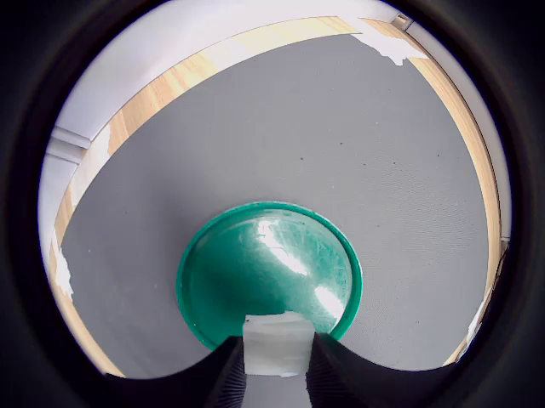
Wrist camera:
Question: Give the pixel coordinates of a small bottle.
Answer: The camera can't see the small bottle from here.

Question: Find a green lid. Give the pixel, then the depth in cm.
Answer: (269, 272), 10.3 cm

